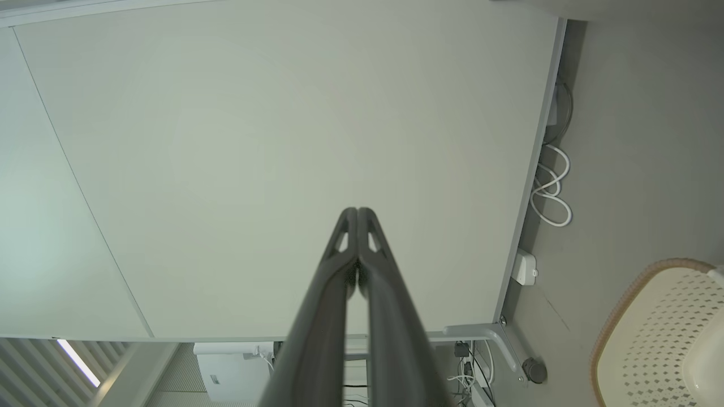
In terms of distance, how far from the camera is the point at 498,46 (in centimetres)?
56.6

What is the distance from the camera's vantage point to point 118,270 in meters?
0.805

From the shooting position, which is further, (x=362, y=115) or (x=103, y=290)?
(x=103, y=290)

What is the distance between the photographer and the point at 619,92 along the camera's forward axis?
507 mm

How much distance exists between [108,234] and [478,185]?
1.005 metres

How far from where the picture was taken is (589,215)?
0.598 m

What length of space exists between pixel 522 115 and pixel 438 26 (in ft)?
0.906

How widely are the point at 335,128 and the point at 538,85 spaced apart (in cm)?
45.9

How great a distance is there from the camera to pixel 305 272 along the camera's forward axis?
812 millimetres

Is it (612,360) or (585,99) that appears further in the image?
(585,99)

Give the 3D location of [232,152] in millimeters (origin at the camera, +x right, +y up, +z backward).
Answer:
(-301, 115, -653)

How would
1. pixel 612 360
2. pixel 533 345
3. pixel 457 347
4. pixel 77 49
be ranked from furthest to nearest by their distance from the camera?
pixel 457 347 > pixel 533 345 > pixel 77 49 > pixel 612 360

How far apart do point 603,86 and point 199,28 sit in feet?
2.704

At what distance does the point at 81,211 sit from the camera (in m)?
0.713

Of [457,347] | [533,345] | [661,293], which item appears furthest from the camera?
[457,347]

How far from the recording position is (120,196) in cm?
69.4

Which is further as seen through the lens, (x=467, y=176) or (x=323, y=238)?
(x=323, y=238)

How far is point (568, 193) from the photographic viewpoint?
0.659 m

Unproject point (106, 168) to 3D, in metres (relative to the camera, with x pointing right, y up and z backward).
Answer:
(-0.624, 0.082, -0.659)

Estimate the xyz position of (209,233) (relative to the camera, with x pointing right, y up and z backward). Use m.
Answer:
(-0.409, -0.086, -0.748)

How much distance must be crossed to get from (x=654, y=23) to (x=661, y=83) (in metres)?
0.106

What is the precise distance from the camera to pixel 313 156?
66.1 centimetres

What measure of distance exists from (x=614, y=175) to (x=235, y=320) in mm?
1078
